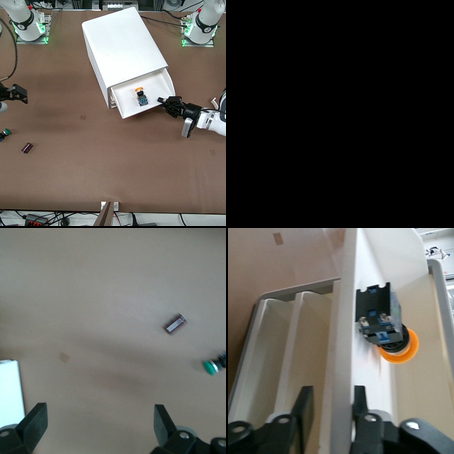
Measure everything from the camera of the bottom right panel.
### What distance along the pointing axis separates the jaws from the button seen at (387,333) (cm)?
The approach-axis offset between the TCP and the button seen at (387,333) is 4.7 cm.

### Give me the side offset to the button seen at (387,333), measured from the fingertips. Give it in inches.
The arm's lateral step to align the jaws with the button seen at (387,333) is 1.7 in right.

